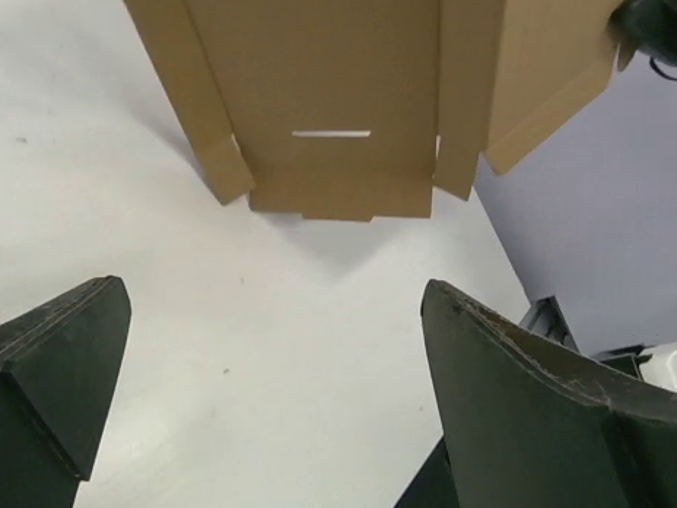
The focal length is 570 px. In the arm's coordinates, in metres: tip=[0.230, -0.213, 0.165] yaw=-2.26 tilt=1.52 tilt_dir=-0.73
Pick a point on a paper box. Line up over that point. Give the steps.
Paper box: pixel (314, 15)
Spot straight below the gripper: (12, 410)
Gap right in the image: about 0.036 m
Gap up in the image: about 0.169 m
Image right, in the arm's axes = (cos(yaw), sin(yaw)) = (cos(-2.26), sin(-2.26)) = (-0.636, -0.772)
Image up, in the arm's axes = (-sin(yaw), cos(yaw)) = (0.772, -0.636)
Move = gap right * image right + gap up * image up = 0.036 * (-0.636, -0.772) + 0.169 * (0.772, -0.636) = (0.108, -0.135) m
Target = tip + move = (0.230, -0.213) + (0.108, -0.135) = (0.338, -0.348) m
Length of the move = sqrt(0.108^2 + (-0.135)^2) = 0.173 m
Lined up before moving (within 0.02 m)? 0.173 >= 0.02, so no
